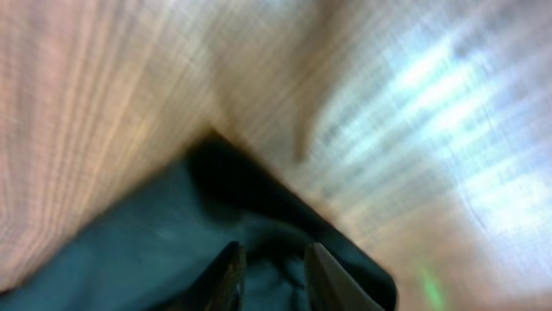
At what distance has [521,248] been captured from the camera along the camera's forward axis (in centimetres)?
12.4

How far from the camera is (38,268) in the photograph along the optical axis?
0.203 metres

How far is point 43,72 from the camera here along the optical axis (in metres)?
0.094

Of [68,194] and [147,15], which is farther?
[68,194]

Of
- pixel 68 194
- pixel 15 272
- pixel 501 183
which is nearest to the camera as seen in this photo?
pixel 501 183

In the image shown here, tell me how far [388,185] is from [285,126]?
0.048 m

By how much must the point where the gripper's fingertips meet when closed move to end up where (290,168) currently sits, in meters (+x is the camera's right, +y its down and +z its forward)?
(0.007, -0.029, 0.015)

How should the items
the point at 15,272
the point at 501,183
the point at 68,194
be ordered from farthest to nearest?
the point at 15,272 → the point at 68,194 → the point at 501,183

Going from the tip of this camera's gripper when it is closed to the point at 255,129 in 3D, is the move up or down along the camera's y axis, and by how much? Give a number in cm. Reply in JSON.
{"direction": "up", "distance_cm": 4.4}

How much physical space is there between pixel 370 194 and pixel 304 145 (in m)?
0.037

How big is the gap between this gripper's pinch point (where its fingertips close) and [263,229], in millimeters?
39

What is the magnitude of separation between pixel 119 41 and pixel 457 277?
0.610 ft

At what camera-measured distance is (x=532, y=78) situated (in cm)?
7.6

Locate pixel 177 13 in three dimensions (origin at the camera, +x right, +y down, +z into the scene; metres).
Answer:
(-0.027, -0.039, 0.077)

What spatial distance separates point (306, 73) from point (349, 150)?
3.3 cm

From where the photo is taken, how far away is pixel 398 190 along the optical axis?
0.110m

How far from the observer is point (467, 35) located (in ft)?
0.234

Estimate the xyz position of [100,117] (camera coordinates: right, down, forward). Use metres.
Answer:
(-0.065, -0.014, 0.104)

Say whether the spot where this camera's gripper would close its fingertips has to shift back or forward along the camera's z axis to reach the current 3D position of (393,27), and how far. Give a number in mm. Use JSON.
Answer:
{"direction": "back", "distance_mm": 22}

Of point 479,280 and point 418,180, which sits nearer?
point 418,180

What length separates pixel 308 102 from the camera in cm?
9.0

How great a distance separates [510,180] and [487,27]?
6.1cm

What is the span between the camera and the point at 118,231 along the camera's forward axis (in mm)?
152

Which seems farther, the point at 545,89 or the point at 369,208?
the point at 369,208

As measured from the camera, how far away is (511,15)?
67 mm

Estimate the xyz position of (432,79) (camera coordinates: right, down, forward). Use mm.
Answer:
(46, -21, 80)

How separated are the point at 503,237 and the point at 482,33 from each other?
96 millimetres
